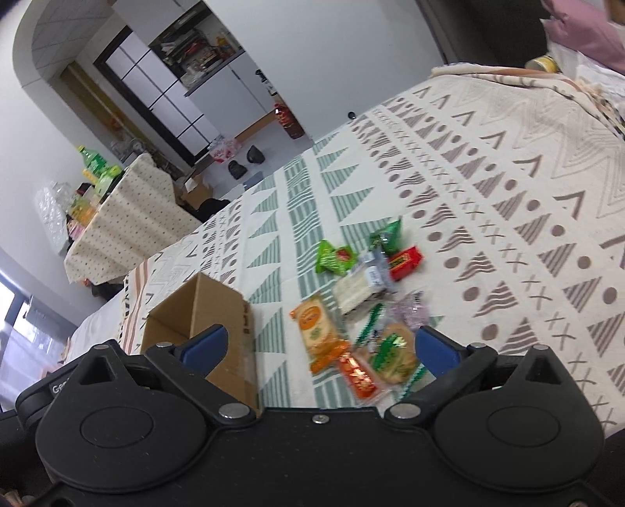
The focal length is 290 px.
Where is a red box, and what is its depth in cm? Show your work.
Pixel: (406, 261)
Edge pixels: (398, 252), (411, 273)
Apparent size = √((411 - 398)² + (273 - 252)²) = 25 px
Real size ≈ 2.7 cm
Depth = focal length · real size / apparent size = 290 · 2.7 / 25 = 31.3 cm
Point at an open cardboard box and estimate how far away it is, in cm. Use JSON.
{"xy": [219, 307], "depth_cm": 33.2}
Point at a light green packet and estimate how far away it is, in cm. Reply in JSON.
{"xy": [334, 259], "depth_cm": 35.1}
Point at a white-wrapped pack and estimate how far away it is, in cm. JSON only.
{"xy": [359, 289], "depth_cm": 29.0}
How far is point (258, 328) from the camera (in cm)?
38.4
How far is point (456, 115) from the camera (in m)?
0.41
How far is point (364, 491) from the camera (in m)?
0.04
